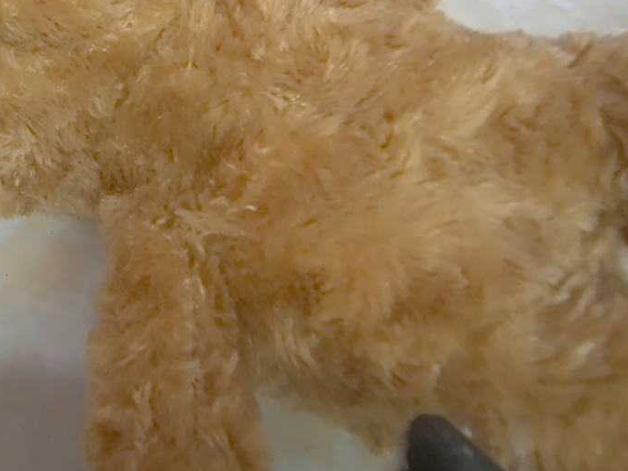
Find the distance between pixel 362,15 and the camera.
Maybe 15.9 centimeters.
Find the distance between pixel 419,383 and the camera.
Maybe 13.2 centimeters.
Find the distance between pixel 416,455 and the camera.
Maybe 10.8 centimeters.
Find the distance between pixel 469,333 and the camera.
Maybe 13.1 centimeters.
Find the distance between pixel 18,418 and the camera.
Maybe 16.4 centimeters.
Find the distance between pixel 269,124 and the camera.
Maybe 14.0 centimeters.
